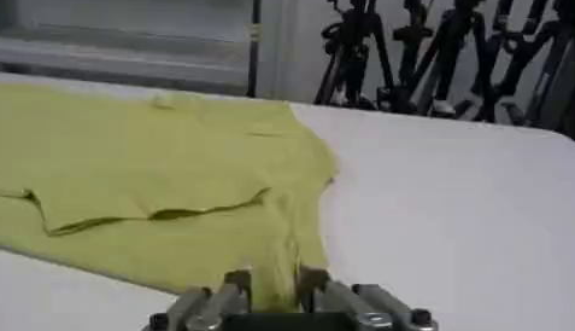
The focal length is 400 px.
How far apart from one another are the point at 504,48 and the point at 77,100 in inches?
47.11

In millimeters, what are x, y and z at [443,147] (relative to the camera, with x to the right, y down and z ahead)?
(179, -19, 473)

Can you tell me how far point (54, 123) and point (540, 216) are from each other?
48.4 centimetres

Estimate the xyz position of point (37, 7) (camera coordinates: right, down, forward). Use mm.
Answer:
(-851, -534, 1347)

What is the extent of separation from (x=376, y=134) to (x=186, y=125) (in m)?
0.227

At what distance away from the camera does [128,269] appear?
0.229 metres

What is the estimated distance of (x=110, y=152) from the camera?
375 millimetres

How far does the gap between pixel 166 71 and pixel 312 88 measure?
624 mm

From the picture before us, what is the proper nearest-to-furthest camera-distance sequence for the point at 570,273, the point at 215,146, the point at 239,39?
1. the point at 570,273
2. the point at 215,146
3. the point at 239,39

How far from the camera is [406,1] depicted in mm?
1051

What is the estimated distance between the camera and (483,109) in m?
1.217

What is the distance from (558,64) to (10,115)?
1.234 m

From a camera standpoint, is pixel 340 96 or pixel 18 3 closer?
pixel 340 96

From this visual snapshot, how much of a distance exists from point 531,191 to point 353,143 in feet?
0.589

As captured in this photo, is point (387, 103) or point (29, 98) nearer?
point (29, 98)

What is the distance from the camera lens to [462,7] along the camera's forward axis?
3.530ft

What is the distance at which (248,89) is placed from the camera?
36.01 inches

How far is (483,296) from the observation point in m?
0.242

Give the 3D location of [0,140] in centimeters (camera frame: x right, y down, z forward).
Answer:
(-28.1, -2.4, 37.7)

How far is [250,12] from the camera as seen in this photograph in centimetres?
130.1

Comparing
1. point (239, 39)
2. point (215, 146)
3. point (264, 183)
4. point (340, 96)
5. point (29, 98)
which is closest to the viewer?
point (264, 183)

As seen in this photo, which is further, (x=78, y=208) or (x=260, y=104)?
(x=260, y=104)

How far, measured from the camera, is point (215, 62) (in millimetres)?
1094
